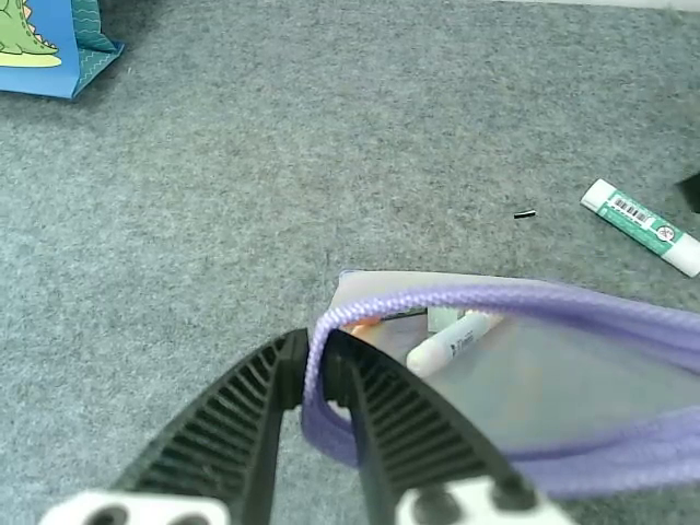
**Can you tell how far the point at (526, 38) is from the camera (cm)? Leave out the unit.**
31.2

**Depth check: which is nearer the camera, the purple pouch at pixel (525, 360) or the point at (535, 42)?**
purple pouch at pixel (525, 360)

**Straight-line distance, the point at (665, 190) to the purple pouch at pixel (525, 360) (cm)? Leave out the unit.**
13.9

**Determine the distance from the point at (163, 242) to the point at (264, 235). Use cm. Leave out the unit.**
5.5

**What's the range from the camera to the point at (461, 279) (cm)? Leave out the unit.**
27.9

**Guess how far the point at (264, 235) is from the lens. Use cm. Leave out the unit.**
27.8

